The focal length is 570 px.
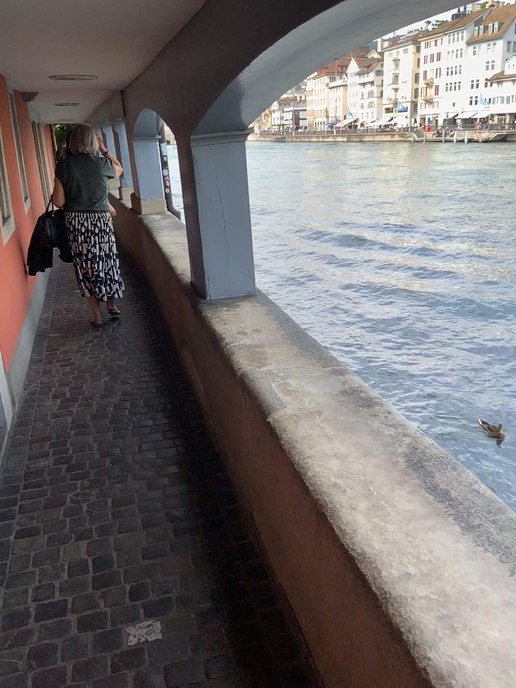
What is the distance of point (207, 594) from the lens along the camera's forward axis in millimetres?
1961

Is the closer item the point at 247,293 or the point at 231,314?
the point at 231,314

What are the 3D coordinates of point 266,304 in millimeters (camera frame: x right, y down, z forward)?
(49, -173, 3027)

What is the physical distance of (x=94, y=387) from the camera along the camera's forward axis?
145 inches

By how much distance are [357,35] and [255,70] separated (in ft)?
1.54

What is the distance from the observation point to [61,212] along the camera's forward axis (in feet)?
15.3

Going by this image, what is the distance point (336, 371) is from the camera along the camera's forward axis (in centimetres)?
219

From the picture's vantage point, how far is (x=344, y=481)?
1.49 m

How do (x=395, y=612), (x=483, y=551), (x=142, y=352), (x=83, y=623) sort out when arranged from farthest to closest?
(x=142, y=352), (x=83, y=623), (x=483, y=551), (x=395, y=612)

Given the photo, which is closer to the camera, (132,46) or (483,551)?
(483,551)

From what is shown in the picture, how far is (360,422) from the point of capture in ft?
5.90

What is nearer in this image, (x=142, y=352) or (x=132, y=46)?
(x=132, y=46)

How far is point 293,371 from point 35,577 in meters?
1.20

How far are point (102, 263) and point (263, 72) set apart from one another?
10.7 ft

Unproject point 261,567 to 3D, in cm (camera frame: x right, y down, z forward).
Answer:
(1, 83, 207)

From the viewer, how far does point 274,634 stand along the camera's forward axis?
179 centimetres

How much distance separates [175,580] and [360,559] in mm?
1022

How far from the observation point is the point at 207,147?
2.93 meters

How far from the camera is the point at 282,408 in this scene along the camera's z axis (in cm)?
191

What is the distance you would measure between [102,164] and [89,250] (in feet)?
2.31

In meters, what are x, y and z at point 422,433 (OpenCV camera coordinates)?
(0.51, 0.30, 1.76)

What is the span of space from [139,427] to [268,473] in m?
1.42

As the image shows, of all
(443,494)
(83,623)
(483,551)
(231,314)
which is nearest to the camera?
(483,551)
